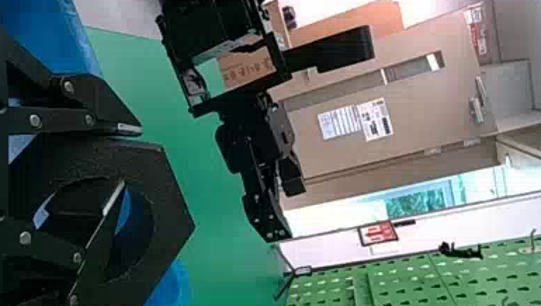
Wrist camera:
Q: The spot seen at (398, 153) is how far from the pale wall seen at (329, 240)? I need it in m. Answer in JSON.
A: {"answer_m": 1.2}
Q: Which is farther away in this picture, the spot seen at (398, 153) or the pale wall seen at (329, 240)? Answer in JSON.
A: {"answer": "spot seen at (398, 153)"}
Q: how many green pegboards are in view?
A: There's one green pegboard.
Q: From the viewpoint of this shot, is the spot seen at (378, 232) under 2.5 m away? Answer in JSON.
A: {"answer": true}
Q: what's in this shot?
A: A tilted wrist-camera view of a black gripper on the left, a black robot arm over a green surface, a cardboard box with white labels, and a green pegboard at the lower right.
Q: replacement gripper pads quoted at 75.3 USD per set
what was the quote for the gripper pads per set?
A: The pads were quoted at 75.3 USD per set.
